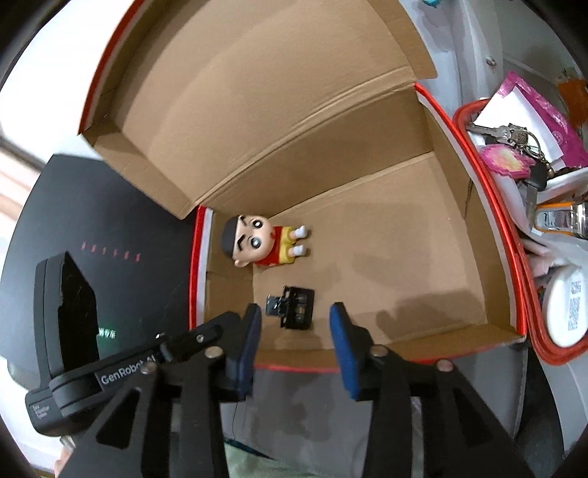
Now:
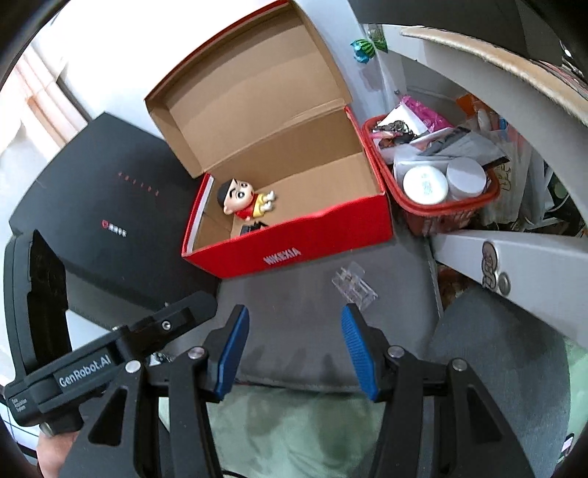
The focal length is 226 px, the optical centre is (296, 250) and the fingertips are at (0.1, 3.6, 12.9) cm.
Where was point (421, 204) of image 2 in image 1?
[559, 351]
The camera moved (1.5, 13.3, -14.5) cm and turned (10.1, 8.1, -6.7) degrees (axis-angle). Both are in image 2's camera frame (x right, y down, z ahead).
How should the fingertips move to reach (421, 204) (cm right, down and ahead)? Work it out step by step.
Same point in image 1: (559, 351)
Lens distortion: too large to triangulate
Estimated depth ≈ 20.2 cm
Right of the camera ≈ 12.7 cm
Down from the camera ≈ -4.6 cm
Offset = (right, down, depth) - fingertips = (12.7, -4.6, 20.2) - (0.1, 3.6, 12.9) = (12.6, -8.2, 7.3) cm
Between the fingers? no
